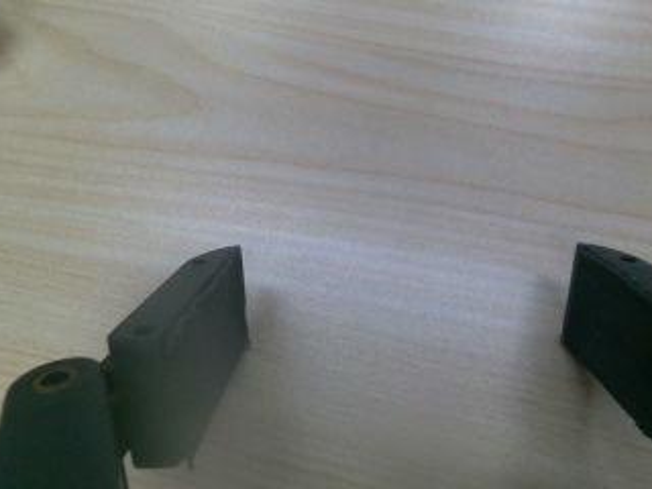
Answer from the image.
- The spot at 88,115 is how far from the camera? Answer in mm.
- Roughly 137 millimetres.
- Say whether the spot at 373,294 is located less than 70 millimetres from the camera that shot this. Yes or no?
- no
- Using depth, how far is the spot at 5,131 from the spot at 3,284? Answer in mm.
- Just about 48 millimetres.
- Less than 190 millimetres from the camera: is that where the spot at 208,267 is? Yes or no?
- yes
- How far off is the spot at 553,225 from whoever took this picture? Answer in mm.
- Roughly 113 millimetres.
